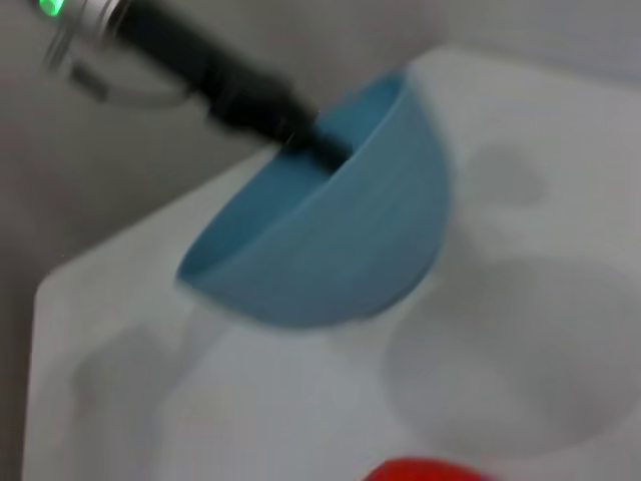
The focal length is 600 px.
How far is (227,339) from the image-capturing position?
458 mm

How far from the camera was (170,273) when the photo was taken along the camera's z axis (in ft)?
1.901

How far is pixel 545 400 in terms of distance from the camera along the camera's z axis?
308 mm

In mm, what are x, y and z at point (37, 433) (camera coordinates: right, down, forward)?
(-220, 145, 464)

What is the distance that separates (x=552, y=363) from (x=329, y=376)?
0.439 ft

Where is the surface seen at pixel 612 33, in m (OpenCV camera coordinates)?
(0.221, -0.162, 0.475)

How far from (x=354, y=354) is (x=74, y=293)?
1.200 ft

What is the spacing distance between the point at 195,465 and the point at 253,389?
5.8 centimetres

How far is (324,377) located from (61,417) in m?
0.222

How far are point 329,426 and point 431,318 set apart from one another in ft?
0.310

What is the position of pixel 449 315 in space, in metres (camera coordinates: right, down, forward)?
(0.077, 0.046, 0.382)

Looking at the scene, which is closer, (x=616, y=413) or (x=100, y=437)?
(x=616, y=413)

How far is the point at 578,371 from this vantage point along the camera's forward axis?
0.314 m

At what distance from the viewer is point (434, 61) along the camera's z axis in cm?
72.5

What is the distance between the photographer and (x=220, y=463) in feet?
1.190

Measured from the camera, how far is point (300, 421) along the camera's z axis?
1.191ft

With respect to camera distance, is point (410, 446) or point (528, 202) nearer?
point (410, 446)

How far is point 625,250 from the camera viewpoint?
0.368m

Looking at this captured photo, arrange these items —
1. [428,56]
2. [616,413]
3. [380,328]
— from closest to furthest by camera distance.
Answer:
[616,413] → [380,328] → [428,56]

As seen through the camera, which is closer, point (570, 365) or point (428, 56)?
point (570, 365)

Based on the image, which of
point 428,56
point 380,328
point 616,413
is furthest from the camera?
point 428,56

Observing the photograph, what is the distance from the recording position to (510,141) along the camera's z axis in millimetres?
518

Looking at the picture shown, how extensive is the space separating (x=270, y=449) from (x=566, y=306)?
190 mm
